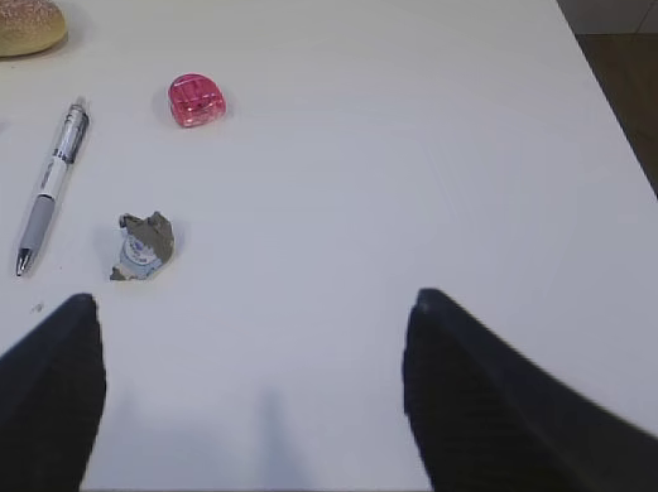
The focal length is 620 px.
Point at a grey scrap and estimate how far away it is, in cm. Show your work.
Location: (144, 244)
Edges: (142, 218), (142, 279)
Apparent size = 279 - 218 = 61 px
Actual size ≈ 3.7 cm
Depth = focal length × actual size / apparent size = 620 × 3.7 / 61 = 37.6 cm
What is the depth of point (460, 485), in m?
0.095
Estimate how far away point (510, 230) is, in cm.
39.4
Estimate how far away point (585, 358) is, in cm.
34.2
